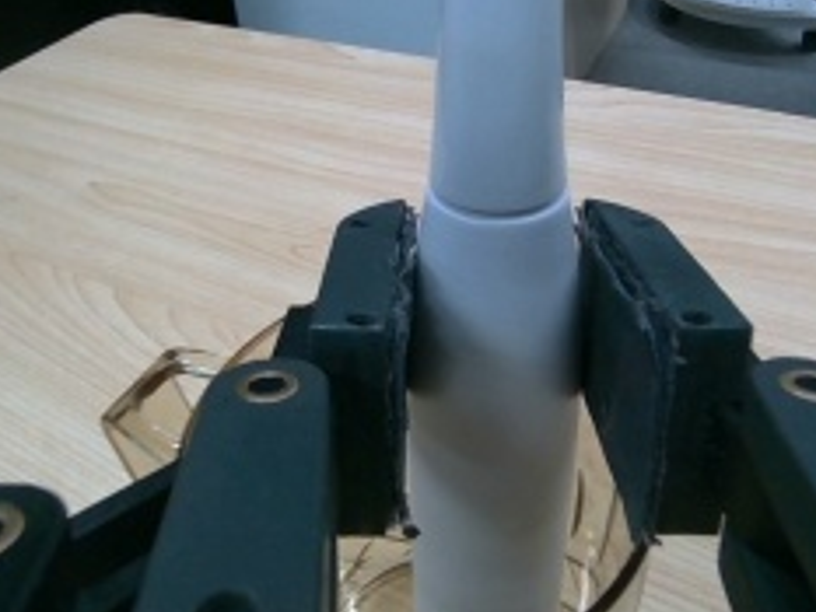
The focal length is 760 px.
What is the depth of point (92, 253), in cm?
33.0
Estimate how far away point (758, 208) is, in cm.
32.7
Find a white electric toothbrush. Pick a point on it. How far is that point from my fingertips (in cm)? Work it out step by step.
Where the fingertips would meet: at (489, 260), depth ≈ 11.2 cm
White electric toothbrush: at (495, 403), depth ≈ 9.2 cm
Ahead = object depth − fingertip depth = 9.2 − 11.2 = -2.0 cm
Right of the fingertips ≈ -0.1 cm
Down from the fingertips ≈ 1.6 cm
Total distance = √(ahead² + right² + down²) = √((-2.0)² + (-0.1)² + 1.6²) = 2.6 cm
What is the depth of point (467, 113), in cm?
8.5
